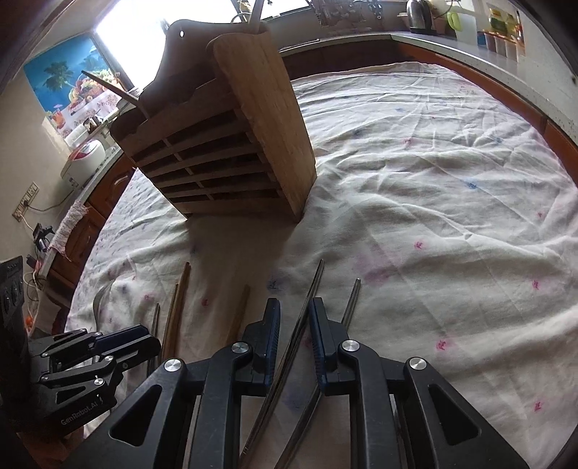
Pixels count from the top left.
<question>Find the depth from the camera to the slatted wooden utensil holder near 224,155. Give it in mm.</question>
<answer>129 millimetres</answer>
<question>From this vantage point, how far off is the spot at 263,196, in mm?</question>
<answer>157 millimetres</answer>
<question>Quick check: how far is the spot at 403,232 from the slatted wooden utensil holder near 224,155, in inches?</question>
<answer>5.0 inches</answer>
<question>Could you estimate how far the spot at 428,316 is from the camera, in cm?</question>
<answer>10.1 centimetres</answer>
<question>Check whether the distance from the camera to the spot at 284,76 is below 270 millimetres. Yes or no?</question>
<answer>yes</answer>
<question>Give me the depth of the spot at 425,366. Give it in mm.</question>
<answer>62 millimetres</answer>
